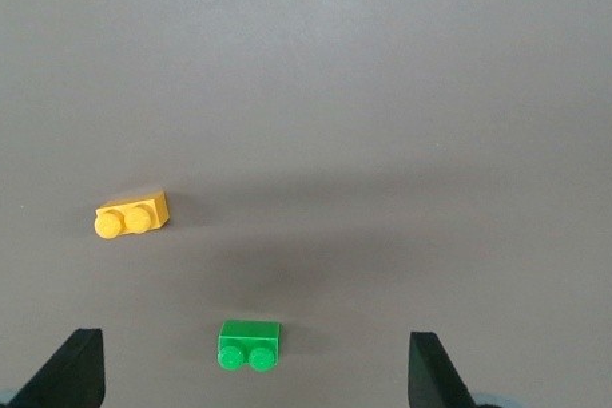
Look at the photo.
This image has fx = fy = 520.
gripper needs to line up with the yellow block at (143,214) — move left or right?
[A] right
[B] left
[B] left

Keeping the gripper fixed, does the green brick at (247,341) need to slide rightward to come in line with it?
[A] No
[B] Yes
[B] Yes

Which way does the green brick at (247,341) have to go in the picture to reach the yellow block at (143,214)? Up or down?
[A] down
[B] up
[B] up

